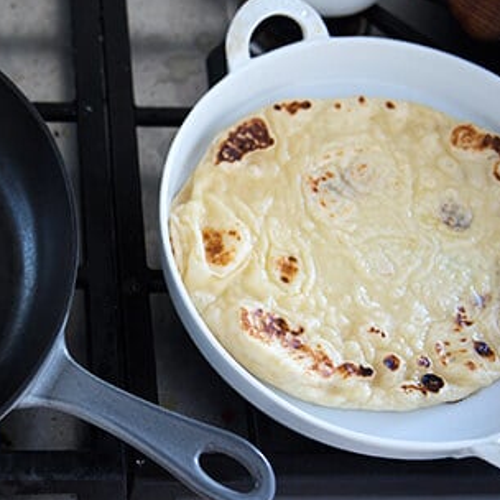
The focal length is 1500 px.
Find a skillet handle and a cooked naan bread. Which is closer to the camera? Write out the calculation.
Skillet handle: at (153, 431), depth ≈ 73.9 cm
Cooked naan bread: at (377, 252), depth ≈ 83.5 cm
Depths: 73.9 < 83.5
Closer: skillet handle
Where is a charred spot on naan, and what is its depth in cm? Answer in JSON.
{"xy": [296, 344], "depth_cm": 79.3}
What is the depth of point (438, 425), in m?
0.80
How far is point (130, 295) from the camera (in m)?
0.84
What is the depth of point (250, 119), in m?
0.85
